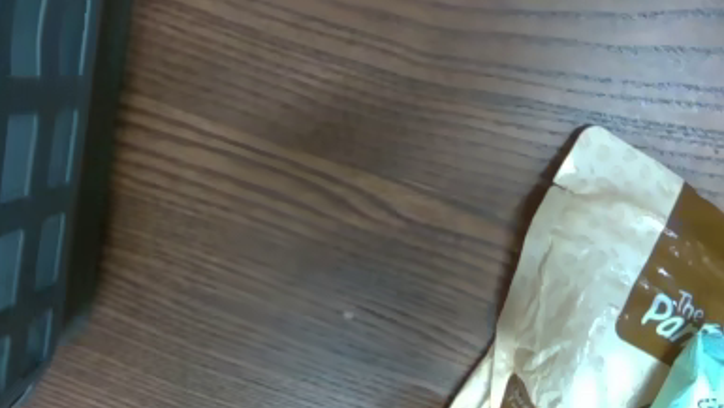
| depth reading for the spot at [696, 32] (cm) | 21.3 |
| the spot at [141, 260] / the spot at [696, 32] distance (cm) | 24.2 |
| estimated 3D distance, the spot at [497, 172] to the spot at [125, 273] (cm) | 16.5 |
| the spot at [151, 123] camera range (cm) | 26.4 |
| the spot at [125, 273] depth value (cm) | 27.9 |
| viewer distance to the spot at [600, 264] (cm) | 20.7 |
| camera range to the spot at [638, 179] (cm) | 21.6 |
